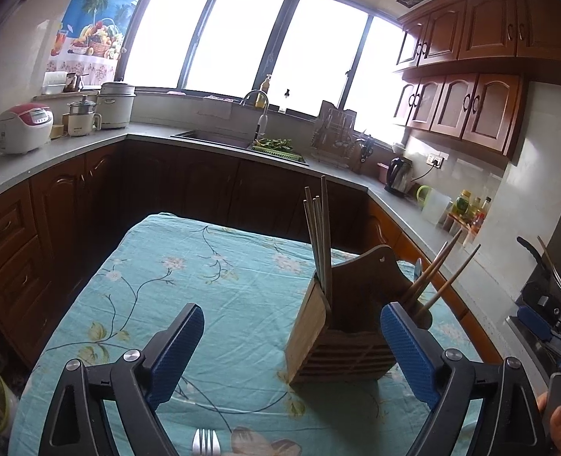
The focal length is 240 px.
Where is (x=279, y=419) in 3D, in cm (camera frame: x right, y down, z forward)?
(-0.3, 20.2, 20.7)

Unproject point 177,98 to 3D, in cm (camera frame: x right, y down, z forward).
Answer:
(-73.4, -91.2, 148.6)

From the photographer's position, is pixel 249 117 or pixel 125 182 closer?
pixel 125 182

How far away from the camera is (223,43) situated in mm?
1481

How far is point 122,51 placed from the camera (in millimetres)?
1079

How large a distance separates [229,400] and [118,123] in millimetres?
1409

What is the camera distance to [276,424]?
201 mm

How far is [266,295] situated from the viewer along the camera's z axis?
389 millimetres

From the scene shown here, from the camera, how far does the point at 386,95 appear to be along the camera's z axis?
1455 mm

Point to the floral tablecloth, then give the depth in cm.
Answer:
(219, 284), 38.4 cm

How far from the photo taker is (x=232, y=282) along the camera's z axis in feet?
1.30

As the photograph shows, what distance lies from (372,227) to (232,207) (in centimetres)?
68.4

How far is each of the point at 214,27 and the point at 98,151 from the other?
141.3 cm

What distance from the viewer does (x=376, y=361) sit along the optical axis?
0.24m

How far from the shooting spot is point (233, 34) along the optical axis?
1447 millimetres

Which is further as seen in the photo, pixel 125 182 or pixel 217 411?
pixel 125 182

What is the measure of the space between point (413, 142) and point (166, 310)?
177.3 cm

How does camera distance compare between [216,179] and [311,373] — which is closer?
[311,373]
